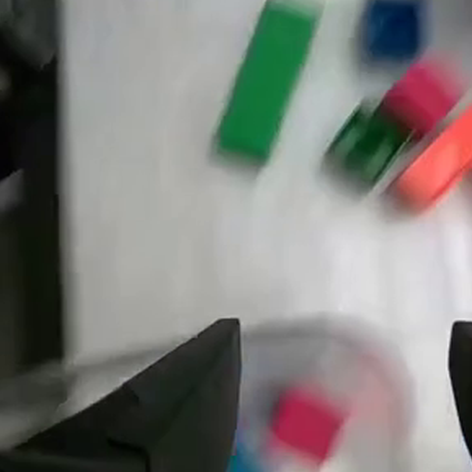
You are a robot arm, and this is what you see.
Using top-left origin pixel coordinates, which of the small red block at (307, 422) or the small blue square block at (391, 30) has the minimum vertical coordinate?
The small blue square block.
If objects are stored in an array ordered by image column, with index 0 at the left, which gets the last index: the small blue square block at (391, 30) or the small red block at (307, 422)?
The small blue square block.
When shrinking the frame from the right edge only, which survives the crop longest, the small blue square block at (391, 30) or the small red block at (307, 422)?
The small red block.
